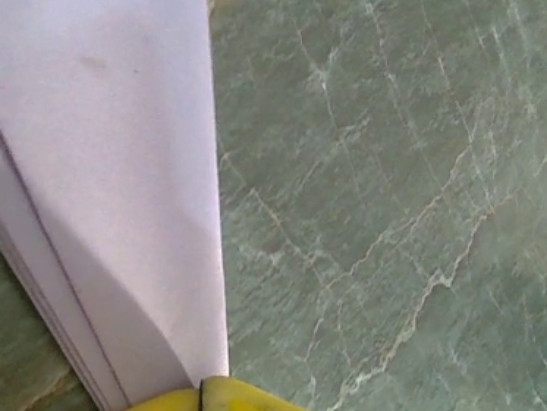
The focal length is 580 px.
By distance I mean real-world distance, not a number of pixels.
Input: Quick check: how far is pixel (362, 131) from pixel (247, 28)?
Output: Approx. 3.5 cm
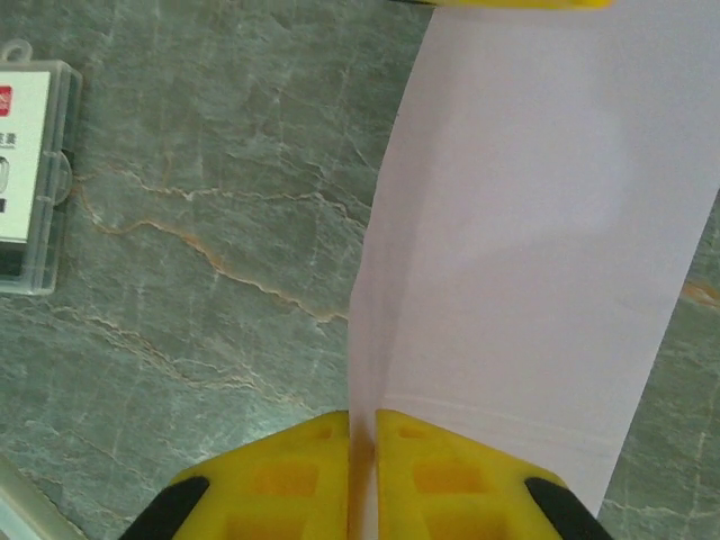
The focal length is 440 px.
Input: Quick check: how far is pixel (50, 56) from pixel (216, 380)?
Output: Approx. 15.0 cm
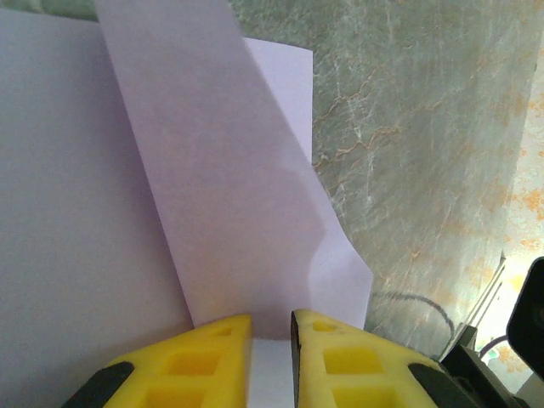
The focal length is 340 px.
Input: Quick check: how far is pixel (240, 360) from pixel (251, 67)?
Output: Approx. 7.1 cm
